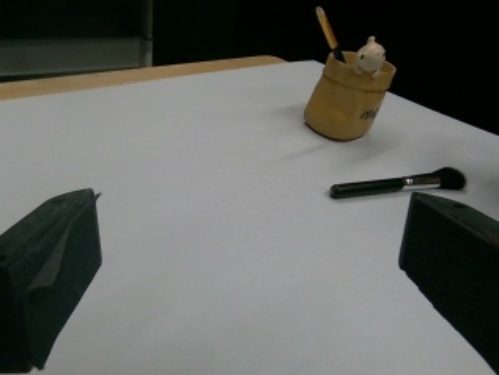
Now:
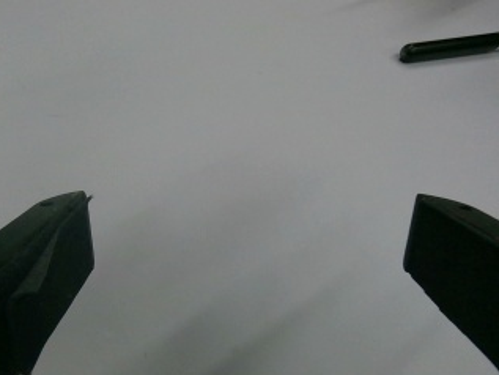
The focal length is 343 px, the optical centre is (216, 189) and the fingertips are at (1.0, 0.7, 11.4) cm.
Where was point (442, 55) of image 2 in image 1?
[362, 193]
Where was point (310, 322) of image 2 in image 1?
out of view
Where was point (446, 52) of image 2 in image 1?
[365, 191]
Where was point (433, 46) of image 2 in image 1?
[354, 187]
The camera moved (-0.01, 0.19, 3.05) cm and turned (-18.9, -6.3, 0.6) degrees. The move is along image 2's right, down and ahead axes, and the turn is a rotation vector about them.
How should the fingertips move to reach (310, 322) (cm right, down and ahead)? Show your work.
Same point in image 1: out of view, so can't triangulate
Depth ≈ 13.5 cm
Right of the camera = (x - centre x) · depth / focal length = (310 - 216) · 13.5 / 343 = 3.7 cm
Down from the camera = (y - centre y) · depth / focal length = (322 - 189) · 13.5 / 343 = 5.2 cm
From the fingertips = (right, down, depth) - fingertips = (3.7, 5.2, 13.5) - (1.0, 0.7, 11.4) = (2.7, 4.5, 2.1) cm
Would closing now pinch that exact spot? no
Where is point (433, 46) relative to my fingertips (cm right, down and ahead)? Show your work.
Same point in image 1: (354, 187)
Lens distortion: small, but the point shifts too little to triangulate reliably
Depth ≈ 23.2 cm
Right of the camera ≈ 14.9 cm
Down from the camera ≈ -9.8 cm
From the fingertips = (right, down, depth) - fingertips = (14.9, -9.8, 23.2) - (1.0, 0.7, 11.4) = (13.9, -10.5, 11.8) cm
Would closing now pinch that exact spot? no
